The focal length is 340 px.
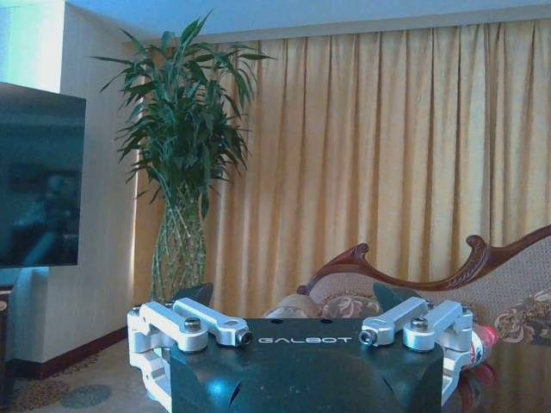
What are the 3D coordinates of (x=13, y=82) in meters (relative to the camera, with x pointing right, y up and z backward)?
(-1.644, 0.803, -2.096)

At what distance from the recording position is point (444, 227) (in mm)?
2206

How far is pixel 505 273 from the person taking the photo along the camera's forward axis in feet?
5.42

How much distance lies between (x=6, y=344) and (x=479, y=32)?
3.30 metres

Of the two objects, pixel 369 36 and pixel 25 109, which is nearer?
pixel 25 109

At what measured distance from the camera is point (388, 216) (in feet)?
7.59

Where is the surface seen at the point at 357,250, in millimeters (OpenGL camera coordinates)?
(439, -218, -1847)

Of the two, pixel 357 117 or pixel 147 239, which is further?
pixel 147 239

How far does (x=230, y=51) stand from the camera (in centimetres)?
260.6

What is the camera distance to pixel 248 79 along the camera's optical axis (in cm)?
239.7

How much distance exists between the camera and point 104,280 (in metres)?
2.45

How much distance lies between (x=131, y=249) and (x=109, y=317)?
53.3cm

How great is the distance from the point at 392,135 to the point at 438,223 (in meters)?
0.67

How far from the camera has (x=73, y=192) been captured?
6.188 ft

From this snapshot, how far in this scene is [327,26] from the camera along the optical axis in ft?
7.55

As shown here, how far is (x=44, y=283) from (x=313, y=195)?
5.910ft

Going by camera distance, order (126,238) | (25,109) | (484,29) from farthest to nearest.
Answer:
(126,238), (484,29), (25,109)

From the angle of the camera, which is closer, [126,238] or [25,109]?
[25,109]

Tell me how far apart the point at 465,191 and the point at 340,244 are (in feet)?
2.87

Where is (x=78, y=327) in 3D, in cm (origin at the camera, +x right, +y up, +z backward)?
(-132.9, -78.3, -225.3)

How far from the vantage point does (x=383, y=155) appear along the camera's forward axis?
2338 mm

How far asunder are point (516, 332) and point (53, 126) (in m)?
2.45

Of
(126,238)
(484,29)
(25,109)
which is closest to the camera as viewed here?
(25,109)
